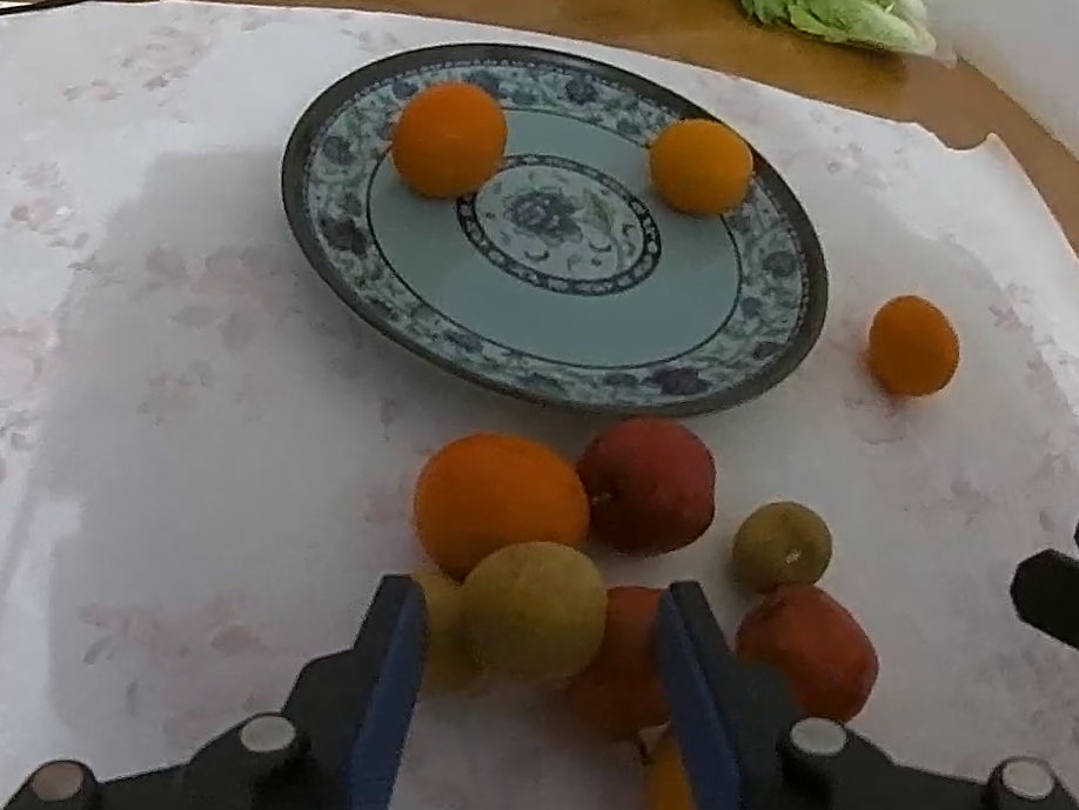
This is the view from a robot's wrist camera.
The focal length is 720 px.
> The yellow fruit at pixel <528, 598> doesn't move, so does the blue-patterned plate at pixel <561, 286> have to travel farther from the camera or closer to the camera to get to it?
closer
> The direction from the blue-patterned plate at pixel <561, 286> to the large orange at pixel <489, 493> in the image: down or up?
down
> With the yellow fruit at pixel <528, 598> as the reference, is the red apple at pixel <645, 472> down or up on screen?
up
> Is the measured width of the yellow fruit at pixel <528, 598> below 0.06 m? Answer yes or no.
yes
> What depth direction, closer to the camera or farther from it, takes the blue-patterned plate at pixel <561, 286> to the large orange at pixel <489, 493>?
closer
